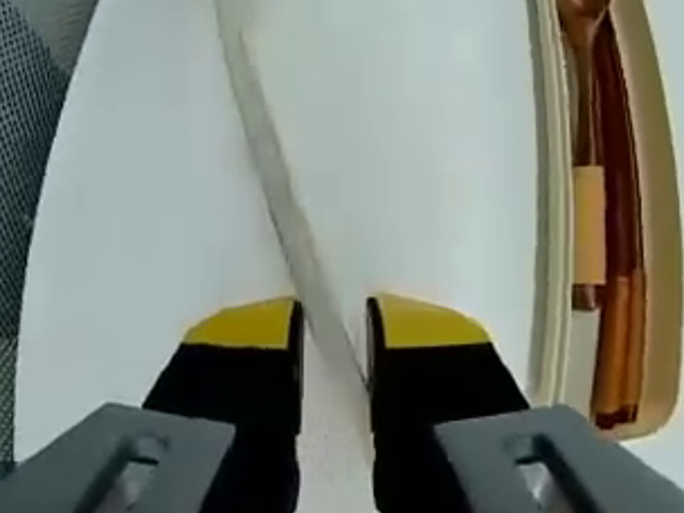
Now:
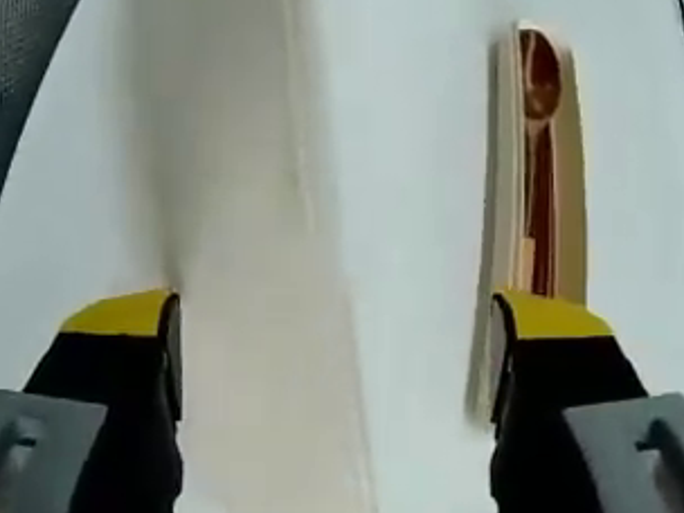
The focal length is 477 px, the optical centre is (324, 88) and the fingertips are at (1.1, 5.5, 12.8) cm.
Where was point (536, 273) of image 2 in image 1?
[611, 207]
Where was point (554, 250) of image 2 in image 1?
[637, 174]
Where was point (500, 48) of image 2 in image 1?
out of view
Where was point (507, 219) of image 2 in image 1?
[555, 148]
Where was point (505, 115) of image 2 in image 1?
[542, 26]
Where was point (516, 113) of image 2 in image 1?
[550, 20]
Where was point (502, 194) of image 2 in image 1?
[550, 122]
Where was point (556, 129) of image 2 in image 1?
[621, 27]
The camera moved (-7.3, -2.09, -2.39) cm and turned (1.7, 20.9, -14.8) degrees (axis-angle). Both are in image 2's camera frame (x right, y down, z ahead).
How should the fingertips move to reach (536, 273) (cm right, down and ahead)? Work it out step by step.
Match in image 1: (611, 207)
Lens distortion: large, but it mostly cancels out here
With the camera's turn undone = (611, 207) rotated by (-1.7, -20.9, 14.8) degrees = (377, 248)
Parallax in x = 377 - 536 = -159 px
Pixels from centre = 377 - 324 = 53 px
Depth = (focal length * move right - pixels from centre * move ahead) / parallax = (477 * (-7.3) - 53 * (-2.39)) / (-159) = (-3482.1 - (-126.67)) / (-159) = -3355.43 / (-159) = 21.1 cm
Right of the camera ≈ 10.7 cm
Down from the camera ≈ 9.3 cm
Offset = (right, down, depth) - fingertips = (10.7, 9.3, 21.1) - (1.1, 5.5, 12.8) = (9.6, 3.8, 8.3) cm
Between the fingers? no
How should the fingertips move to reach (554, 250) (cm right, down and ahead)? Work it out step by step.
Match in image 1: (637, 174)
Lens distortion: large, but it mostly cancels out here
With the camera's turn undone = (637, 174) rotated by (-1.7, -20.9, 14.8) degrees = (403, 222)
Parallax in x = 403 - 554 = -151 px
Pixels from centre = 403 - 324 = 79 px
Depth = (focal length * move right - pixels from centre * move ahead) / parallax = (477 * (-7.3) - 79 * (-2.39)) / (-151) = (-3482.1 - (-188.81)) / (-151) = -3293.29 / (-151) = 21.8 cm
Right of the camera ≈ 12.0 cm
Down from the camera ≈ 8.5 cm
Offset = (right, down, depth) - fingertips = (12.0, 8.5, 21.8) - (1.1, 5.5, 12.8) = (10.9, 3.0, 9.0) cm
Between the fingers? no
